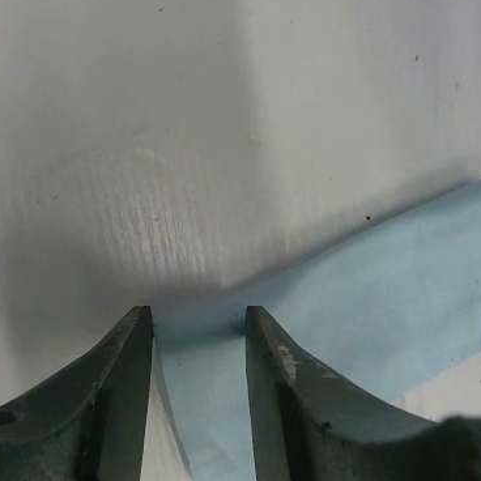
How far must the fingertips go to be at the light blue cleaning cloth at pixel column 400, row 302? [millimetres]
82 mm
